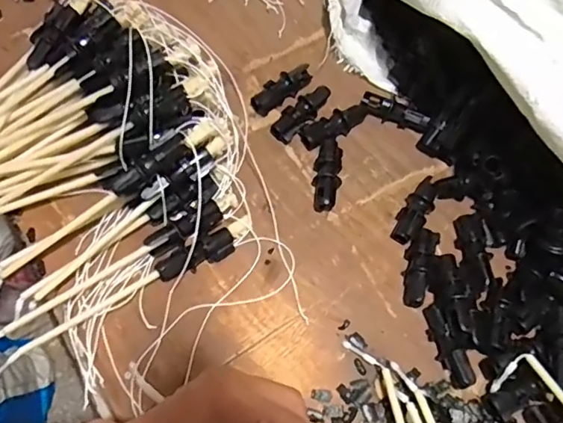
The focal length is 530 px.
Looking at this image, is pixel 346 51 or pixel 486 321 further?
pixel 346 51

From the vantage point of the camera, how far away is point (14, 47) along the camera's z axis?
527mm

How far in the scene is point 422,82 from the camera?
51.8cm

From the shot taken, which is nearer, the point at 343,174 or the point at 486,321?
the point at 486,321

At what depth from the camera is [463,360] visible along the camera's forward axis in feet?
1.377

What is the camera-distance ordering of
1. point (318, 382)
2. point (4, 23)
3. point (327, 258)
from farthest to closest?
point (4, 23) → point (327, 258) → point (318, 382)

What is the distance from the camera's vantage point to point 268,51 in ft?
1.783

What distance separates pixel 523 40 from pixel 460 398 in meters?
0.274

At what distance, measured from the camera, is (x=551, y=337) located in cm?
42.5

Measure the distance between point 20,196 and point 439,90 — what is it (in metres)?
0.383

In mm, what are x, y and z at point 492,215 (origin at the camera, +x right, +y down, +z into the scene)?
(186, 4, 471)

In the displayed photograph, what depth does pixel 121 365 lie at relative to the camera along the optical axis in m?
0.409

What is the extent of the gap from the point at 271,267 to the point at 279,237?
2.9cm

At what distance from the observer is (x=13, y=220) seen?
446 millimetres

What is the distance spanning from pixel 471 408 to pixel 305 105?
0.971 ft

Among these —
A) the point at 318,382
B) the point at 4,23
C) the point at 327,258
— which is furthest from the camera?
the point at 4,23

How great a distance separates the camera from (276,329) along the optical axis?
1.425ft

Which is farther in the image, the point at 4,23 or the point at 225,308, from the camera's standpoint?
the point at 4,23

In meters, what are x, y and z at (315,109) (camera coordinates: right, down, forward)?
(0.032, -0.097, 0.505)

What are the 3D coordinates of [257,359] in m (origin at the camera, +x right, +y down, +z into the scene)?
(-0.019, 0.117, 0.424)

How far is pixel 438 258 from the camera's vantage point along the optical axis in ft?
1.465

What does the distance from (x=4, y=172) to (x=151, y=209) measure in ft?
0.411

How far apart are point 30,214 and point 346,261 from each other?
272 millimetres
